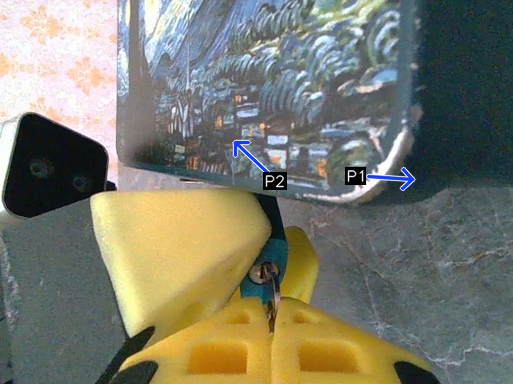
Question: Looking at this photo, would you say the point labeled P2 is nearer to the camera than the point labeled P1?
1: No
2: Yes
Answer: 1: No

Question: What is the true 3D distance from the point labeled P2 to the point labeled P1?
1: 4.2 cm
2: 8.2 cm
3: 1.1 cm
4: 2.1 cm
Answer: 1: 4.2 cm

